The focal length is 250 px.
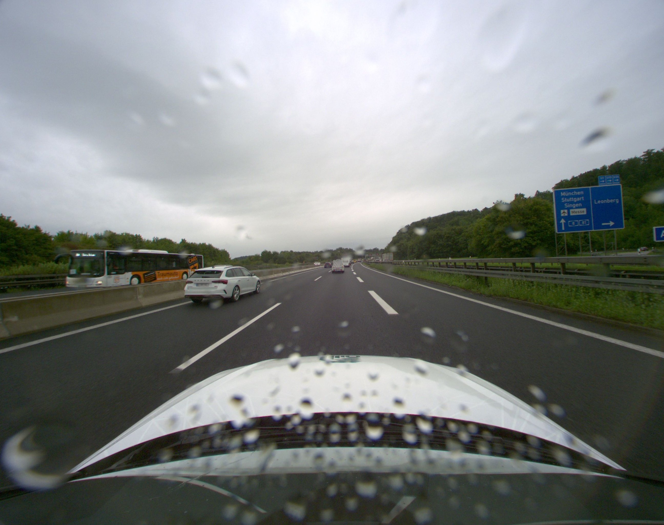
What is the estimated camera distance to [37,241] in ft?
133

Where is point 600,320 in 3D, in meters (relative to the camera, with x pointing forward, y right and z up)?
(6.12, 6.49, -1.45)

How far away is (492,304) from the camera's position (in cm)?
856

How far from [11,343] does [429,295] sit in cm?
1230

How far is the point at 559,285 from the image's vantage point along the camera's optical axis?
7936 millimetres

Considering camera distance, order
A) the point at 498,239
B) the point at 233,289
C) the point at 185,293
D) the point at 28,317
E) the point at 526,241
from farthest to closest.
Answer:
the point at 498,239, the point at 526,241, the point at 233,289, the point at 185,293, the point at 28,317

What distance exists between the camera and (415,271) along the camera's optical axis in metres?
22.8

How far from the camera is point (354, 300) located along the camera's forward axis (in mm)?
9937

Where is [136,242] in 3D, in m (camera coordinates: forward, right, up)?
(64.75, -52.25, 4.67)

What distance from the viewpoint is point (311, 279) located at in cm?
2305

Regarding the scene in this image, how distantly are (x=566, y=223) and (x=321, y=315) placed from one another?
1088 inches

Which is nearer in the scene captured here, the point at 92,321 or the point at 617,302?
the point at 617,302

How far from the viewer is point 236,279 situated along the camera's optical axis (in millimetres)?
10242

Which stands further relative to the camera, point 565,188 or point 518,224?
point 518,224

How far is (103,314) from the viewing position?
752cm

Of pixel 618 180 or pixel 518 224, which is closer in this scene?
pixel 618 180

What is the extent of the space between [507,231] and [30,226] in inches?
3107

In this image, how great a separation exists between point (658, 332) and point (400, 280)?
48.3 feet

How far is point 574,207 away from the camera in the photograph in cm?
2318

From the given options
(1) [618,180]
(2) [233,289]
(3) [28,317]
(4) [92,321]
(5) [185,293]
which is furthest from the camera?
(1) [618,180]

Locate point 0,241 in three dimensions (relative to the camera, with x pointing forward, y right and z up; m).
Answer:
(35.04, -47.45, 2.76)

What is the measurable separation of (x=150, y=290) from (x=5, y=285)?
55.2ft

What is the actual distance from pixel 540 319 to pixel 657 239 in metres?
18.5
